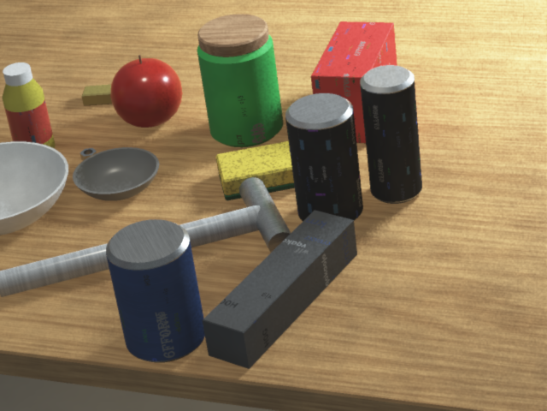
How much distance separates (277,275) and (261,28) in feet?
1.126

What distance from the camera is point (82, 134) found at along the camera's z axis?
1691mm

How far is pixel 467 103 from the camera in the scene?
1649 millimetres

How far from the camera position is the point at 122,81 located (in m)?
1.648

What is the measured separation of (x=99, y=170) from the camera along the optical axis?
1.599m

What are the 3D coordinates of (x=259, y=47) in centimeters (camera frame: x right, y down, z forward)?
(-1.5, -16.7, 156.9)

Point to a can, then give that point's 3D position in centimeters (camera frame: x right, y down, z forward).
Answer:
[156,290], at (-10.1, 7.3, 127.7)

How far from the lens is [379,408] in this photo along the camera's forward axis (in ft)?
4.118

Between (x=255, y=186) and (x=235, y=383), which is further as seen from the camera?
(x=255, y=186)

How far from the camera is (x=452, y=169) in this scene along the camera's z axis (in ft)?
5.046

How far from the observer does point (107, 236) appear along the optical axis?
1508 millimetres

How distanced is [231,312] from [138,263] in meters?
0.099

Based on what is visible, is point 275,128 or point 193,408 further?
point 193,408

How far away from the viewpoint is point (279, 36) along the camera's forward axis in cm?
184.2

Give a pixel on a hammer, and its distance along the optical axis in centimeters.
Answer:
(198,230), 145.7 centimeters

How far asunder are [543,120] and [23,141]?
57.2 cm

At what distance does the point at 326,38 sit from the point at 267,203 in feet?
1.342

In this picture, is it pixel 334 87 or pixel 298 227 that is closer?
pixel 298 227

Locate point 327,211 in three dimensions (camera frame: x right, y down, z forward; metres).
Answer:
(0.053, 0.006, 1.455)
